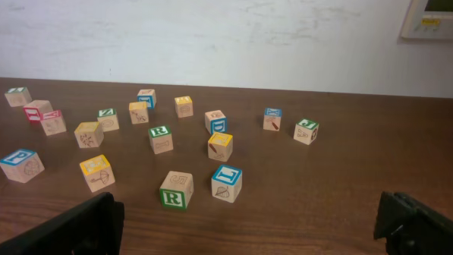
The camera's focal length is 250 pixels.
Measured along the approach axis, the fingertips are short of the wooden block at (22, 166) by 19.2cm.
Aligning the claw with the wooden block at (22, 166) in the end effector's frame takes 28.4cm left and 12.1cm down.
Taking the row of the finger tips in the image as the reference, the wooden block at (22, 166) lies above it.
